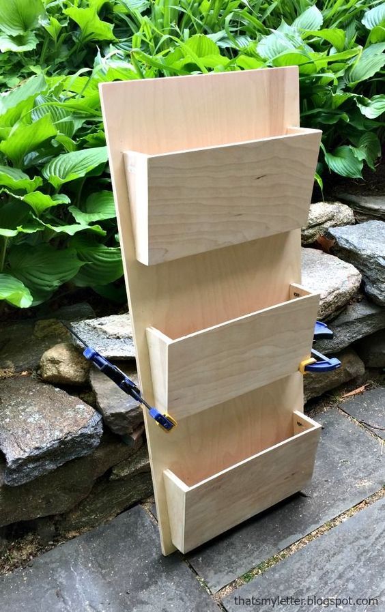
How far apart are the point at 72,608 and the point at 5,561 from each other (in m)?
0.22

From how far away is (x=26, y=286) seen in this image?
144cm

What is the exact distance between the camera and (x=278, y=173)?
1.07m

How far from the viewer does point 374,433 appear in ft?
5.49

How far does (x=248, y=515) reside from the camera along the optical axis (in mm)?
1355

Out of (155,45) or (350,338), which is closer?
(350,338)

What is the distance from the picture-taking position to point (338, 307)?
1.71 metres

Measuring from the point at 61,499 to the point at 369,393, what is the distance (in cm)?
112

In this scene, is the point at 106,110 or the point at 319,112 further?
the point at 319,112

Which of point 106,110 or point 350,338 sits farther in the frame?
point 350,338

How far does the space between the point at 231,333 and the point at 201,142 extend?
40cm

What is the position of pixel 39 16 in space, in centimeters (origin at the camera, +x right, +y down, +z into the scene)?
(-65, -123, 222)

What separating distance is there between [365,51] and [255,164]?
1.49 metres

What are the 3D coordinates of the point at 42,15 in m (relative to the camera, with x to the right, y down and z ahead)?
(-0.64, -1.24, 2.23)

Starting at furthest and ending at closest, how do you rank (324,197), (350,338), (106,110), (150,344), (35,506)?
(324,197)
(350,338)
(35,506)
(150,344)
(106,110)

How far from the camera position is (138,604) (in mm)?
1186

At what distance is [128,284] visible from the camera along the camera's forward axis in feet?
3.35

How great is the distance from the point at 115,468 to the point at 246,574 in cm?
42

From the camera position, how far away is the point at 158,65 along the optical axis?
1.62 meters

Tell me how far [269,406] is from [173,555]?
441 millimetres

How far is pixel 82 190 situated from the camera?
1636 mm

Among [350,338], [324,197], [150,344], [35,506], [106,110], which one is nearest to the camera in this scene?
[106,110]

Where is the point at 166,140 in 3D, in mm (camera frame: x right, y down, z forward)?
(-50, -314, 988)
